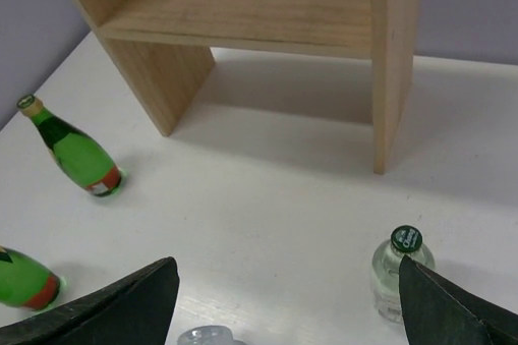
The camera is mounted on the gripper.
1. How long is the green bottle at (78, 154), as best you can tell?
~0.184 m.
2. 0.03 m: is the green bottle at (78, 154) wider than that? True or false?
True.
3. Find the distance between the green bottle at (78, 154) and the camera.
~0.588 m.
